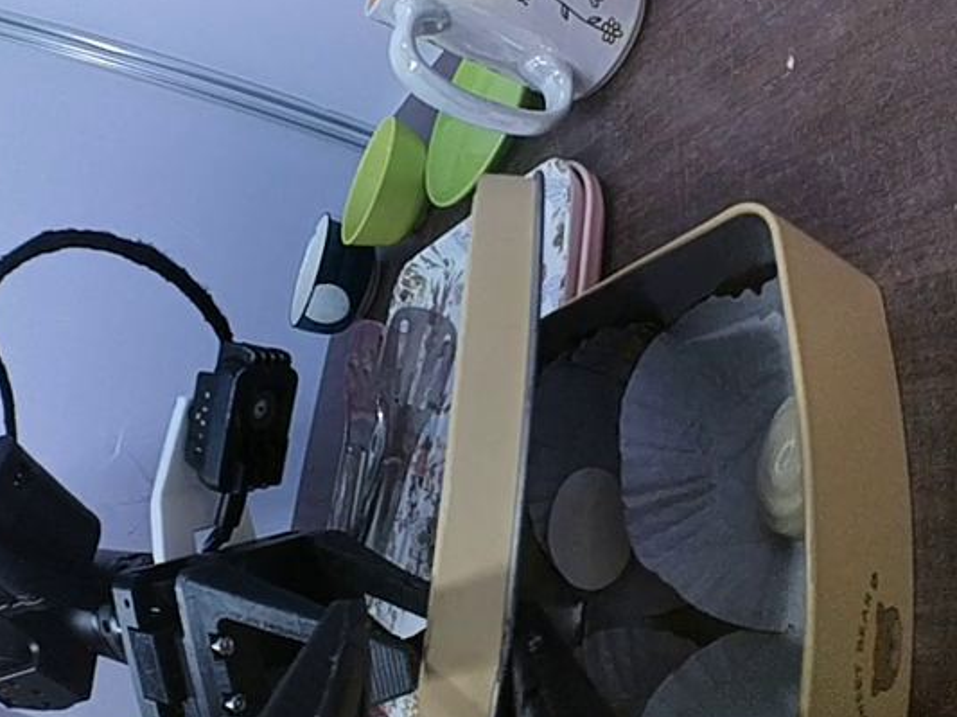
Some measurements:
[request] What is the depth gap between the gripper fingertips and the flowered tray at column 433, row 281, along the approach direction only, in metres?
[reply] 0.322 metres
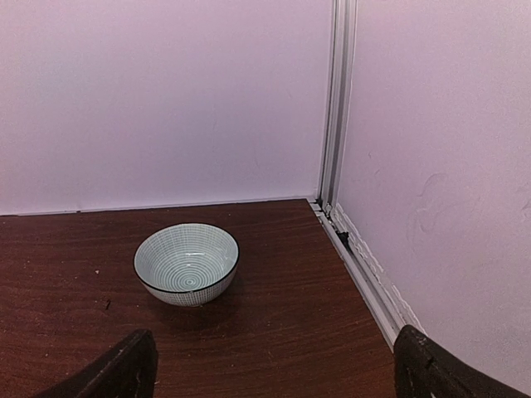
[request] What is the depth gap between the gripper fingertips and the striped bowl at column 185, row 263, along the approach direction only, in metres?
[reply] 0.191 metres
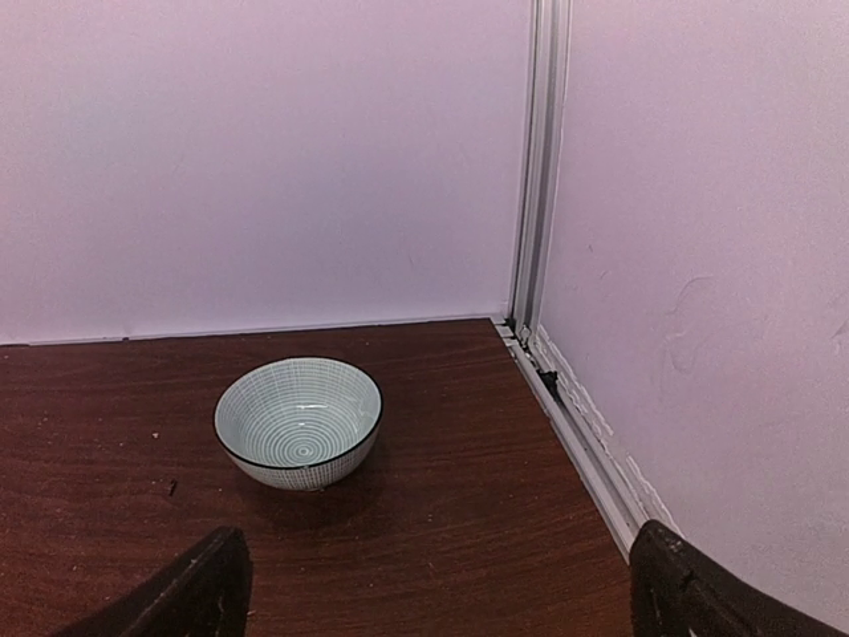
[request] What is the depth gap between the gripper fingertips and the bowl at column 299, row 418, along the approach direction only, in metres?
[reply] 0.194 metres
